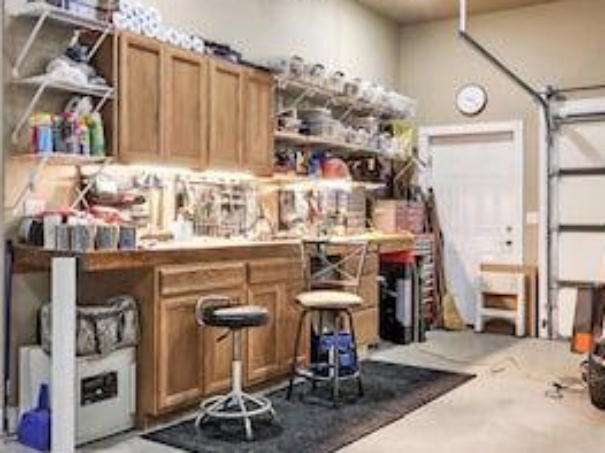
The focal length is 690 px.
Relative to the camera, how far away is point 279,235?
19.9 ft

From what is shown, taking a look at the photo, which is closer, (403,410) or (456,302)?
(403,410)

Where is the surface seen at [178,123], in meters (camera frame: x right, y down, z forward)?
(-0.82, -0.68, 4.55)

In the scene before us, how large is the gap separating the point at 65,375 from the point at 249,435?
1036mm

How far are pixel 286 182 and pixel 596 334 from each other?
2.85 metres

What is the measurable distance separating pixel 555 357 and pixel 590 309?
3.98ft

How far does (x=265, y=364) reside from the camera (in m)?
4.78

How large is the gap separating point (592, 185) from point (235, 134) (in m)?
3.93

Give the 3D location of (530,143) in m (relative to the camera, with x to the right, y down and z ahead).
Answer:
(2.38, -0.86, 7.33)

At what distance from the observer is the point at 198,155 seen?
15.5ft

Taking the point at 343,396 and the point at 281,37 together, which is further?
the point at 281,37

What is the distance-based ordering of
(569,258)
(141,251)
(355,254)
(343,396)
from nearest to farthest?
(141,251)
(343,396)
(355,254)
(569,258)

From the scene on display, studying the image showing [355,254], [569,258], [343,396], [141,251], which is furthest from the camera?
[569,258]

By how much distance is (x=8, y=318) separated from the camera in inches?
150

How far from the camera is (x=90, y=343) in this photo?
3701 mm

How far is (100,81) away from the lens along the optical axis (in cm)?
407

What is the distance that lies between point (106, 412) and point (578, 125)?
5.49 metres

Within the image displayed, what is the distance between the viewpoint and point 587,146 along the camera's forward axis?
7078 mm

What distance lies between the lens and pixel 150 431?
12.9 feet

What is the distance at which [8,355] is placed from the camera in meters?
3.81

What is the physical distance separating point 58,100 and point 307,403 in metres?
2.44

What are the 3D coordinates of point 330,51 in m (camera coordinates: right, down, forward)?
(0.26, -1.71, 6.84)

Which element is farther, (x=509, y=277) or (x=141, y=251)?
(x=509, y=277)
